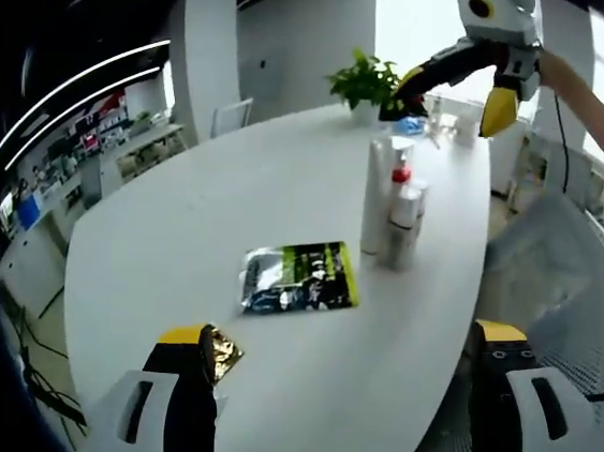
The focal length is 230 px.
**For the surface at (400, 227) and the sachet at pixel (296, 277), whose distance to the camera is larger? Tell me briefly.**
The sachet at pixel (296, 277) is more distant.

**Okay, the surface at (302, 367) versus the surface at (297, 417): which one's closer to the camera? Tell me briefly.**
The surface at (297, 417), it seems.

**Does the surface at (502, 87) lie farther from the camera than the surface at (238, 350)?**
No

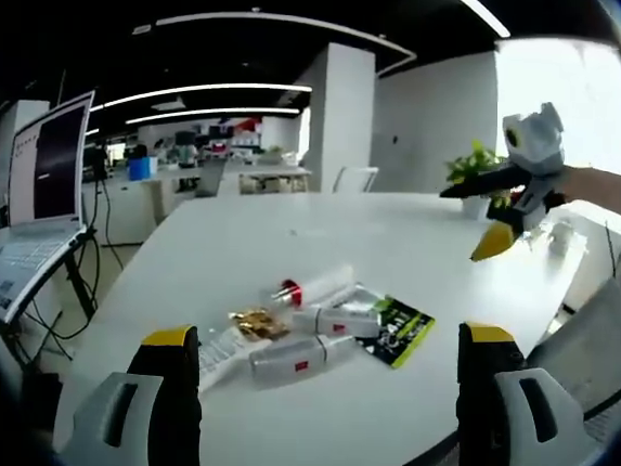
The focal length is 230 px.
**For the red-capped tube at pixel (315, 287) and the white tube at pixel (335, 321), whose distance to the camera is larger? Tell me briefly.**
The red-capped tube is more distant.

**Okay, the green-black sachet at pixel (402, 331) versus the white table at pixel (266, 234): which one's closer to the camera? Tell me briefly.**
The green-black sachet, it seems.

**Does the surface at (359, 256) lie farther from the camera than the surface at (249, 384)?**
Yes

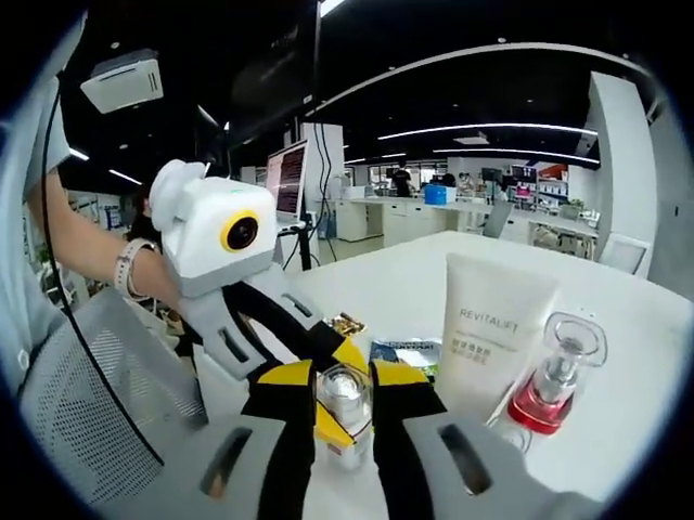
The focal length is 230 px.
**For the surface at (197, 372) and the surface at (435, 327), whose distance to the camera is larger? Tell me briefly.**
The surface at (435, 327) is more distant.

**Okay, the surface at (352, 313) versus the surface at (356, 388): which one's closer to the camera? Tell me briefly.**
The surface at (356, 388), it seems.

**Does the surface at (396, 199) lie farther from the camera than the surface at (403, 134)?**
No

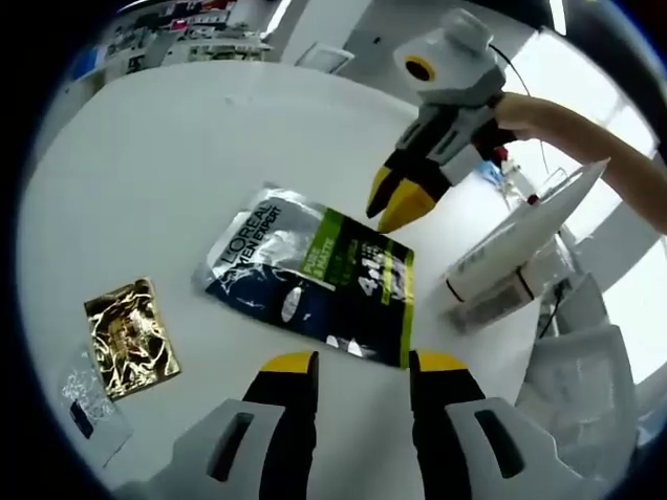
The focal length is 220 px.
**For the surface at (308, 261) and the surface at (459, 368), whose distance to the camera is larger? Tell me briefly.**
The surface at (308, 261) is more distant.

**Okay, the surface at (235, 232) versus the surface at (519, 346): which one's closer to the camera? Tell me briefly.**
The surface at (235, 232), it seems.

